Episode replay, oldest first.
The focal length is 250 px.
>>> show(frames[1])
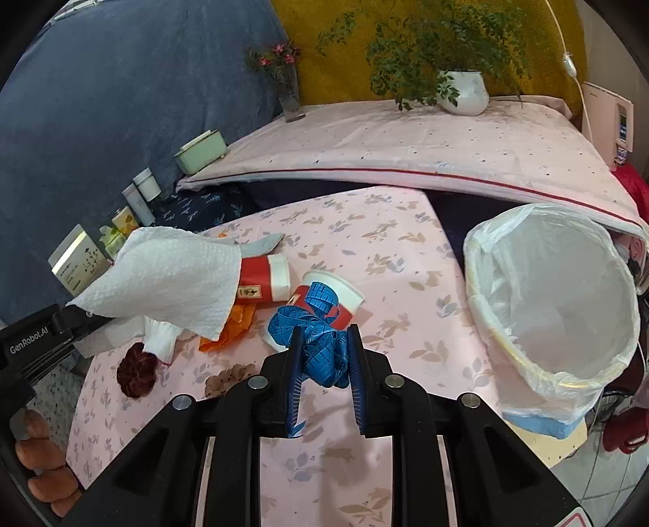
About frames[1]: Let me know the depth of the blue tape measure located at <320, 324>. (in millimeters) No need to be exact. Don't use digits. one hundred twenty-four millimetres
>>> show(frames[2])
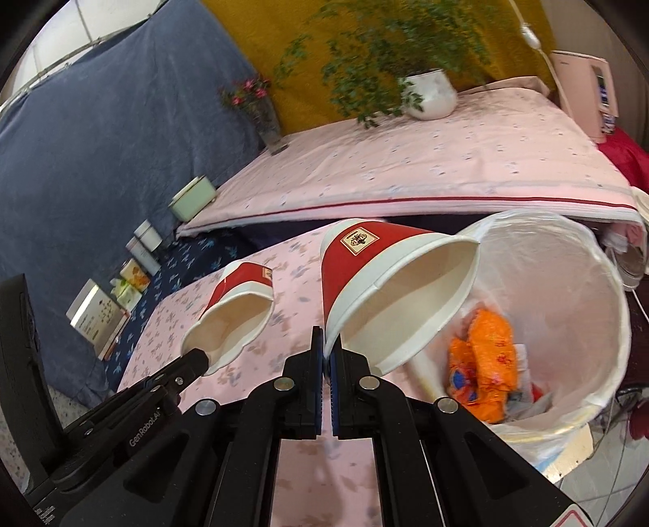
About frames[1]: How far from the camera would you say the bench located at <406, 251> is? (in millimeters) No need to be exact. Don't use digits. two hundred ninety millimetres
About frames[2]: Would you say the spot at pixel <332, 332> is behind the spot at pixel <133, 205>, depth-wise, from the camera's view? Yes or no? no
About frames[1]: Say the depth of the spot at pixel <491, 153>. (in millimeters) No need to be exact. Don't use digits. three hundred forty-four millimetres
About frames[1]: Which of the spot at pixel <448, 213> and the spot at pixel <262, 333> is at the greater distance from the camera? the spot at pixel <448, 213>
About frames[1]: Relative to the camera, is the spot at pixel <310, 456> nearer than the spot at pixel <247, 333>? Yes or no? yes
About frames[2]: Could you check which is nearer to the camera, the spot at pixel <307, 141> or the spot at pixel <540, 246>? the spot at pixel <540, 246>
